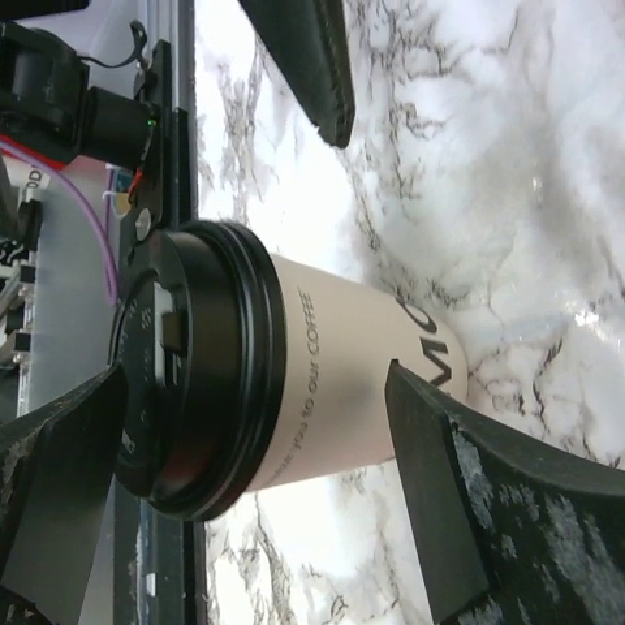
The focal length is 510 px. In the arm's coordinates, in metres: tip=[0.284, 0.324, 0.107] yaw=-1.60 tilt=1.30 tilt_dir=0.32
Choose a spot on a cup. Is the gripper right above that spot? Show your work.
Cup: pixel (255, 354)
Where the gripper would land: (254, 382)
Gap right in the picture ~ 0.021 m
Gap up in the picture ~ 0.004 m
Picture right, in the arm's axes = (cos(yaw), sin(yaw)) = (cos(-1.60), sin(-1.60)) = (-0.029, -1.000)
Picture up, in the arm's axes = (-sin(yaw), cos(yaw)) = (1.000, -0.029)
Move = gap right * picture right + gap up * picture up = 0.021 * (-0.029, -1.000) + 0.004 * (1.000, -0.029) = (0.003, -0.021) m
New position = tip + move = (0.284, 0.324) + (0.003, -0.021) = (0.287, 0.303) m
Length of the move = sqrt(0.003**2 + (-0.021)**2) = 0.021 m
Lined up (within 0.02 m)? 0.021 >= 0.02, so no
